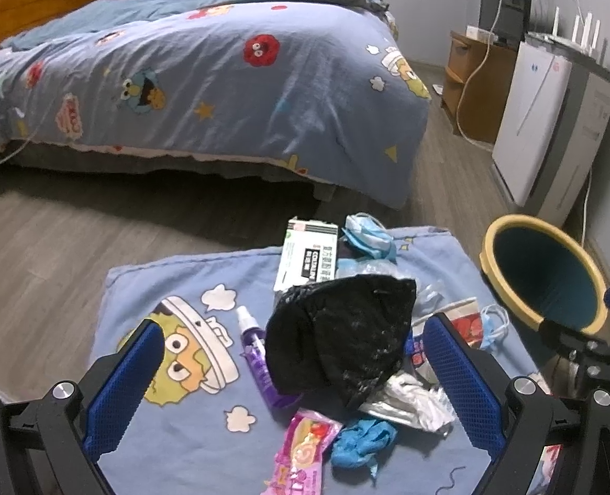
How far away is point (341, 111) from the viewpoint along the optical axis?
1.905 feet

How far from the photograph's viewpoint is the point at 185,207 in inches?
35.07

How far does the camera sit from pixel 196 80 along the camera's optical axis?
618mm

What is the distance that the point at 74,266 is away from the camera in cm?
70.3

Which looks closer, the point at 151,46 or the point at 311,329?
the point at 311,329

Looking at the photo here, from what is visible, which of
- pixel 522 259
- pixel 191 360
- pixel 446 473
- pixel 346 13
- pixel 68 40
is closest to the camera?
pixel 446 473

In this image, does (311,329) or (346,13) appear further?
(346,13)

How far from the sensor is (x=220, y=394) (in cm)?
30.5

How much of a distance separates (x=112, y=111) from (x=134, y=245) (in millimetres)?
373

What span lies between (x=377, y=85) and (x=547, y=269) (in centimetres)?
49.0

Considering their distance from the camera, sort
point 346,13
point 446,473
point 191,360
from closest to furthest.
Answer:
point 446,473
point 191,360
point 346,13

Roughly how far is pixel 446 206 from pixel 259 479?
0.936 metres

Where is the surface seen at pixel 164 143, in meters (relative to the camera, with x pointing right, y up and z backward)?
(-0.345, 0.254, -0.708)

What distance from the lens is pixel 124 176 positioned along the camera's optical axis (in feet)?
3.291

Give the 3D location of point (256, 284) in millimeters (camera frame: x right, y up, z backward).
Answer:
(-62, -48, -411)

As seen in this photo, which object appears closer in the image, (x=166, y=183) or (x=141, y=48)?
(x=141, y=48)

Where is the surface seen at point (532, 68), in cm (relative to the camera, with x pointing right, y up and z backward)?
(76.6, 57.8, -74.4)

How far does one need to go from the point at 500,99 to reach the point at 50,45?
75.54 inches

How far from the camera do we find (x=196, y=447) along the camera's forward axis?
25.9cm

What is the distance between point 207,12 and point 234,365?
32.38 inches

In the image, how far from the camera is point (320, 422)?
0.277 metres

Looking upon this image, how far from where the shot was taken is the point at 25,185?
3.149ft

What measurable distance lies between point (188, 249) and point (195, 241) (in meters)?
0.031
